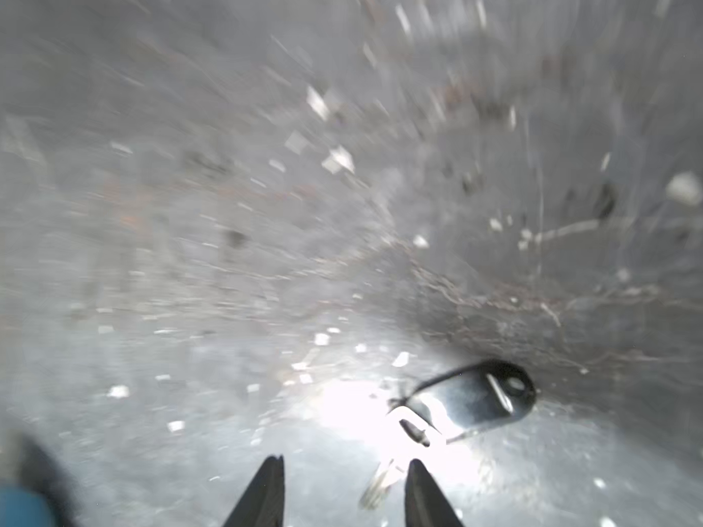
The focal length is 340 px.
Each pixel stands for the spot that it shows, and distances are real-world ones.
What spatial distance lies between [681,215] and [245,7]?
0.590 ft

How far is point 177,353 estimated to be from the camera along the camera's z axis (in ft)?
0.619

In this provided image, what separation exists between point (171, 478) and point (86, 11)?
26.0cm

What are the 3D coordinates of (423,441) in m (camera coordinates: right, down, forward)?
(0.029, 0.068, 0.137)

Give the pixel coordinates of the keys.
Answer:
(474,401)

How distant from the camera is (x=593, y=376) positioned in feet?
0.373

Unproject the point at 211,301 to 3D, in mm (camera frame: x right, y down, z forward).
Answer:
(-74, 19, 176)

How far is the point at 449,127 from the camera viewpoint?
12.6 cm

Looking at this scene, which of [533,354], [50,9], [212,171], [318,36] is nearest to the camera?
[533,354]

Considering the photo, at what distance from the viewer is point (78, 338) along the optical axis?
22.5 centimetres

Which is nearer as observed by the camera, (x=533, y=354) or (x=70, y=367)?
(x=533, y=354)

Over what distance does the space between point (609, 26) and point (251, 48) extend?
0.134 meters

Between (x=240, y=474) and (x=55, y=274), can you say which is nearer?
(x=240, y=474)

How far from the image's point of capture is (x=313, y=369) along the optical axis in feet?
0.508

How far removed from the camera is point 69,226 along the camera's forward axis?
22.0 cm

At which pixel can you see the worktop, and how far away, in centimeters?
(193, 236), 17.8 centimeters

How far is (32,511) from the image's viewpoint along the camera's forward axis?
23.2 centimetres

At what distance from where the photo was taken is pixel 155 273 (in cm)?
19.1

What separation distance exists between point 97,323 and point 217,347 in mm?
101
